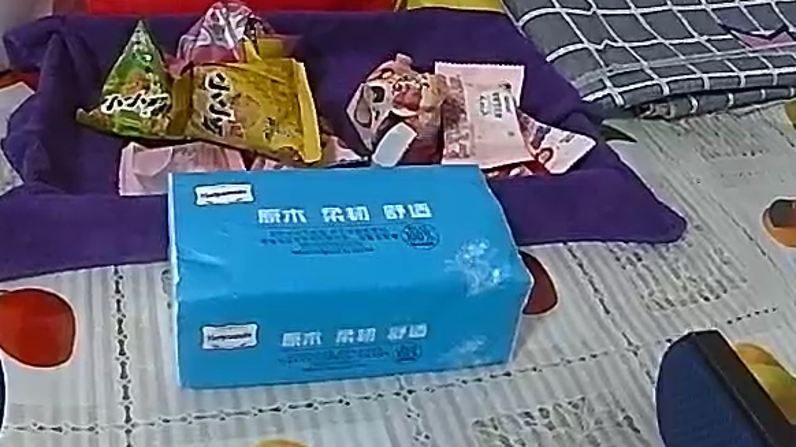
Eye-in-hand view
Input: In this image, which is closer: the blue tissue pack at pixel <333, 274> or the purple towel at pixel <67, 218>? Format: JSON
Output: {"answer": "blue tissue pack"}
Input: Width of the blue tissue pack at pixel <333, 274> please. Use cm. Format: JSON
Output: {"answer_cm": 10}
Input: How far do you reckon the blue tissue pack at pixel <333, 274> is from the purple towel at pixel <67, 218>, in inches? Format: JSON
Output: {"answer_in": 6}
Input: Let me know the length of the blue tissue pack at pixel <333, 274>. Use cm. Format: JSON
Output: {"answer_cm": 15}
